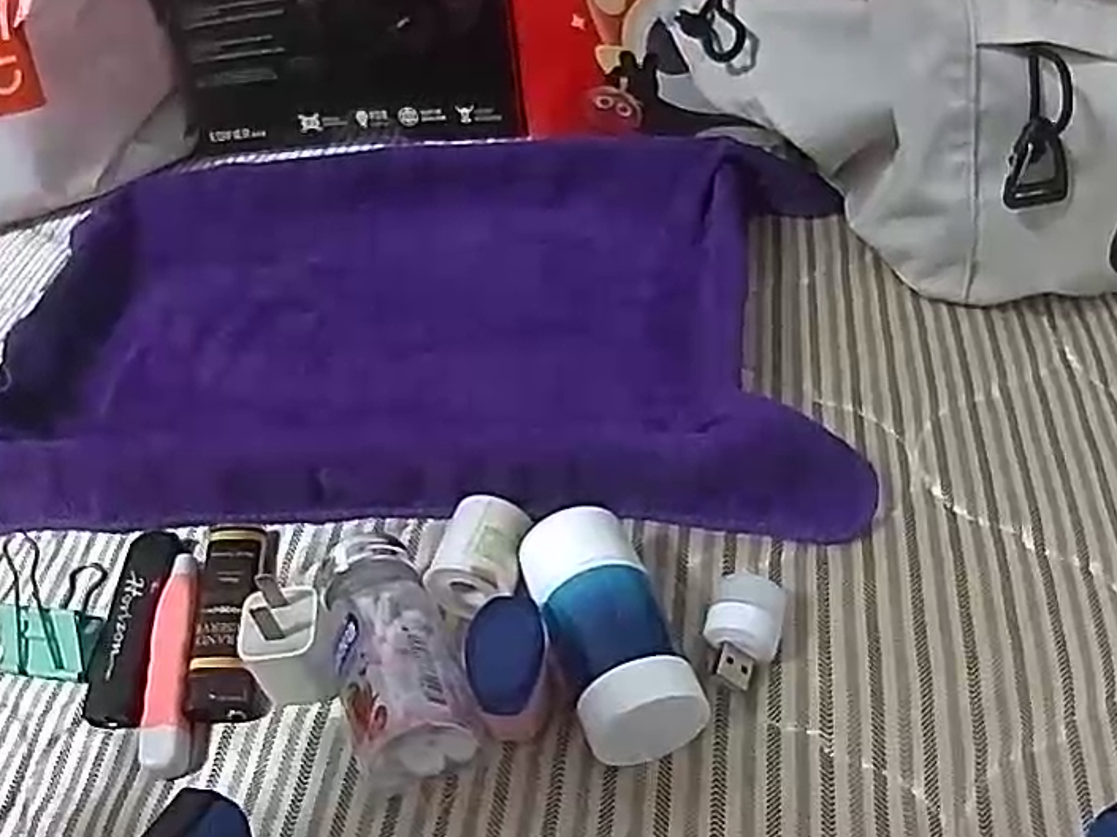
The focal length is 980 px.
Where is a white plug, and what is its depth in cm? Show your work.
Position in the image: (742, 625)
Opposite edges: (725, 683), (761, 577)
Size in pixels = √((761 − 725)² + (683 − 577)²) = 112 px
Physical size ≈ 3.4 cm
Depth = focal length × physical size / size in pixels = 980 × 3.4 / 112 = 29.8 cm
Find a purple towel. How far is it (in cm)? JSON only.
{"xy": [373, 330], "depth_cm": 41.1}
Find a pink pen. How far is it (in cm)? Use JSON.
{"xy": [170, 753], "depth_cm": 27.6}
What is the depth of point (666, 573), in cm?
32.9
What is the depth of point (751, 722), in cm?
29.3
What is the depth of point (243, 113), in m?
0.517
